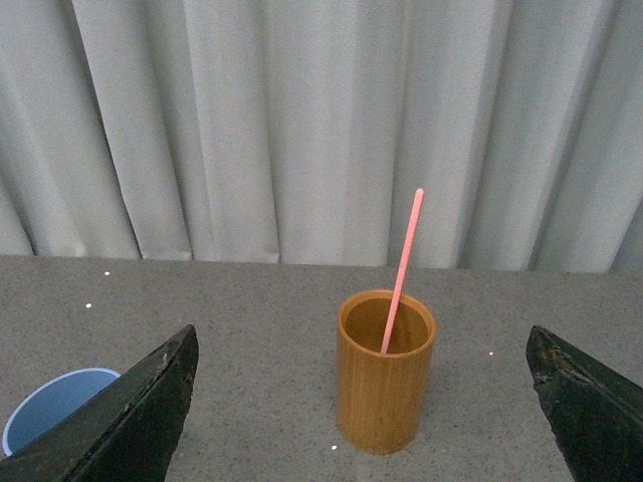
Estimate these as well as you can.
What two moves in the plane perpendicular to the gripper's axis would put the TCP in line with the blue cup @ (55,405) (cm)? left 21.7, down 19.4
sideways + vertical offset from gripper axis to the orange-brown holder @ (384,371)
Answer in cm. right 4.0, down 16.8
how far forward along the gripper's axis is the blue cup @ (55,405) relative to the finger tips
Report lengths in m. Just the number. 0.130
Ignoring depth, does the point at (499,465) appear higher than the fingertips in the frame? no
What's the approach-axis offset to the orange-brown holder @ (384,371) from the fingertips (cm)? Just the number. 14.3
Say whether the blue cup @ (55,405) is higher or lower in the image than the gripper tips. lower
